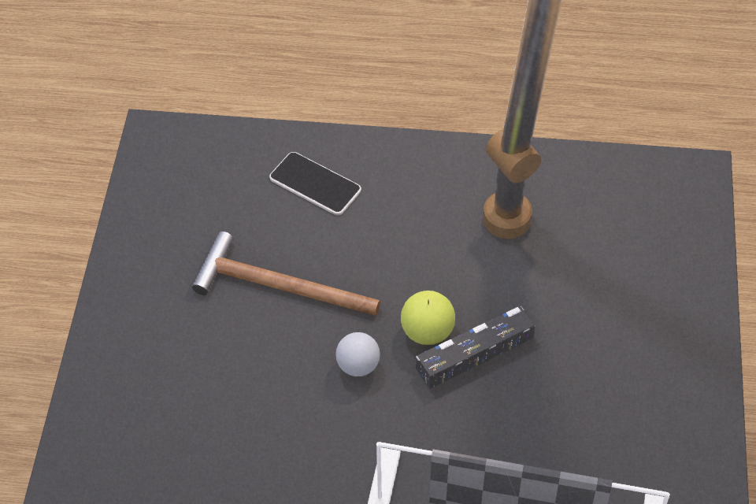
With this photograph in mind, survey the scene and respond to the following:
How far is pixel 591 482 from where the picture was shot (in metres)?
1.952

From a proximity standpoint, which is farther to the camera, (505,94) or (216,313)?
(505,94)

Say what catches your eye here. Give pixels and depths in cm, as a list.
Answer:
- ball (357, 354): 220.3 cm
- hammer (273, 279): 233.2 cm

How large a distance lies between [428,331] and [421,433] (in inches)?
6.06

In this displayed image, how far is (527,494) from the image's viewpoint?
6.575 ft

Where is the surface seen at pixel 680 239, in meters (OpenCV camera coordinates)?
(0.491, -0.021, 2.399)

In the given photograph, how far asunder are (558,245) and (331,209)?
376 mm

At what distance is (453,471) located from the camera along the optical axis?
199.9 cm

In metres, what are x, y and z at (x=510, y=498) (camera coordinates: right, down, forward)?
(0.181, 0.336, 2.021)

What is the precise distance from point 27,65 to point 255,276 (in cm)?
152.1

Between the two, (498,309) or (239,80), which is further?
(239,80)

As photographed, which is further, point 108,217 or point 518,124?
point 108,217

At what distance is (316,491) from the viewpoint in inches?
84.24

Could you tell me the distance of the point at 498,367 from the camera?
7.414 ft

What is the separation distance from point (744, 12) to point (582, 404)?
1.799 meters

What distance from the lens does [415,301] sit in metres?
2.245

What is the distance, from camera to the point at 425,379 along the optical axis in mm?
2236

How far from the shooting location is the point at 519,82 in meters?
2.144
